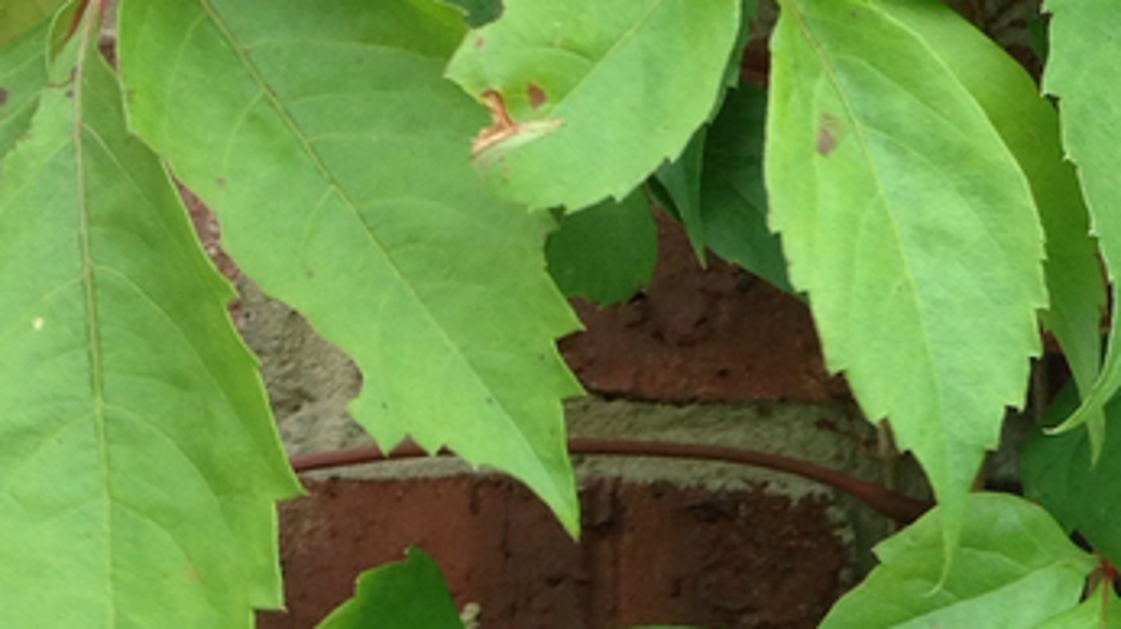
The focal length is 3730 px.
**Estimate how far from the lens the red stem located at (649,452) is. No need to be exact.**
66 centimeters

